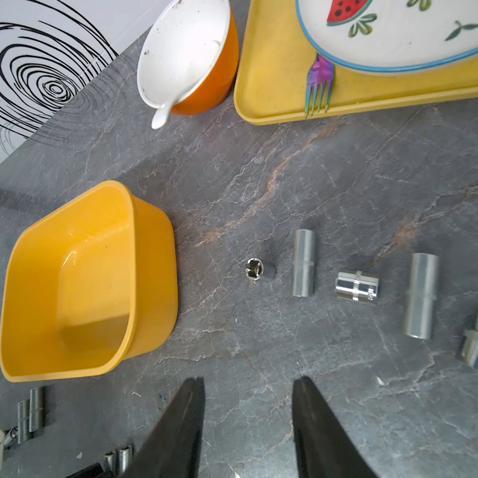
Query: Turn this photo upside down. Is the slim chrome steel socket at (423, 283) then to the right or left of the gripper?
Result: left
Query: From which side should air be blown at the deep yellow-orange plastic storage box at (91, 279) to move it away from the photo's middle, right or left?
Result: right
